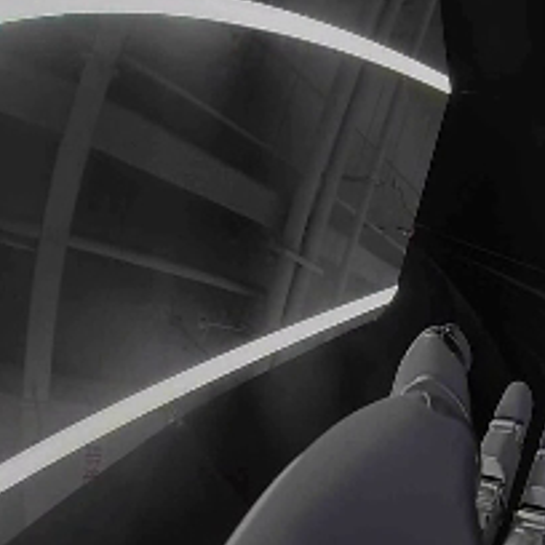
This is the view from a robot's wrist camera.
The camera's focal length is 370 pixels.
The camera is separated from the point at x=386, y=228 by 3373 mm.
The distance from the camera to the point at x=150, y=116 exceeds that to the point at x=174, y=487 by 1397 mm.
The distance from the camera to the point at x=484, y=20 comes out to 1183 mm.
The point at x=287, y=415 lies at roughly 914 mm from the camera.
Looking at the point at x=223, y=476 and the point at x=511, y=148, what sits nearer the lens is the point at x=223, y=476.
